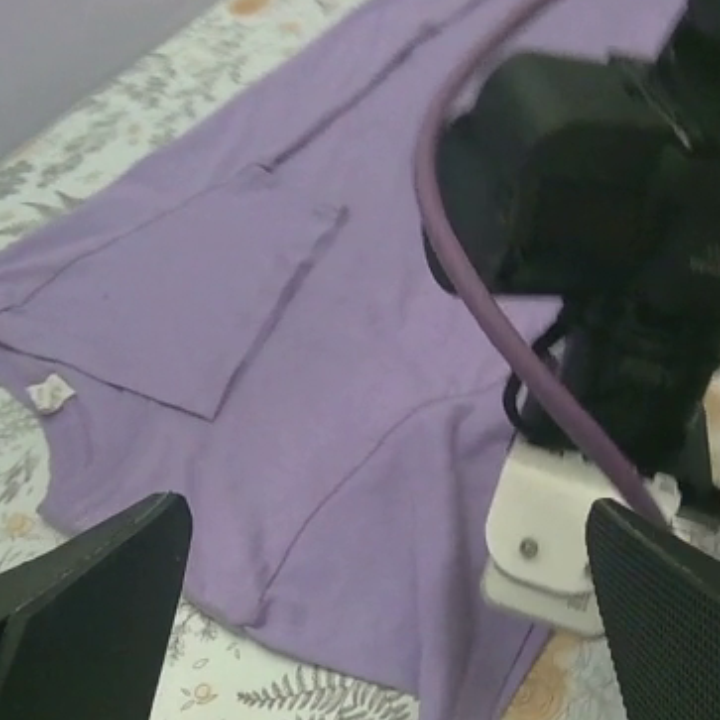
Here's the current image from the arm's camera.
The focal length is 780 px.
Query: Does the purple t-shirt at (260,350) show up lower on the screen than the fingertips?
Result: no
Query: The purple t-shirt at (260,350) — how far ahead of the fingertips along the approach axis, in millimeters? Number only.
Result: 273
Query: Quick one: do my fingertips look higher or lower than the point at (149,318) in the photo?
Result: lower
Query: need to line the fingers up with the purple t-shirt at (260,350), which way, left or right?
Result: left
